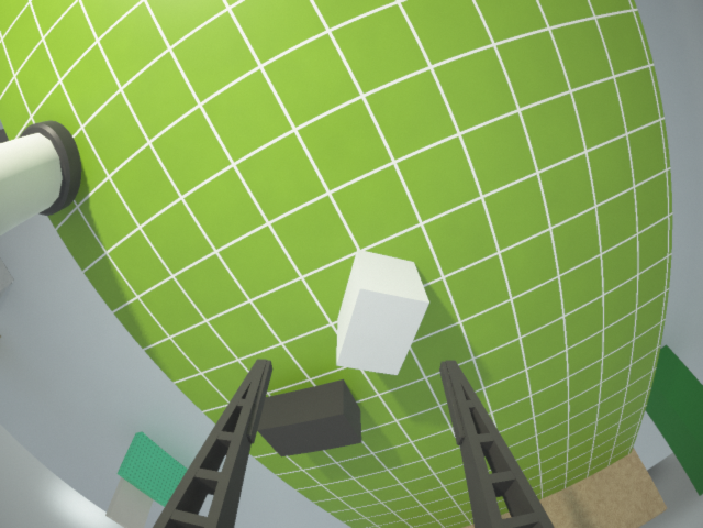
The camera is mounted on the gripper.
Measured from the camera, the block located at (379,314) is 0.236 meters away.
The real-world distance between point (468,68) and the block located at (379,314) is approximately 0.191 meters.
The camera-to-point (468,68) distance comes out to 0.218 meters.
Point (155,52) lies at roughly 0.204 meters from the camera.
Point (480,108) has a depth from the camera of 0.231 meters.
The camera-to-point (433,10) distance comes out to 0.198 meters.
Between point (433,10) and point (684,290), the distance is 2.291 meters.
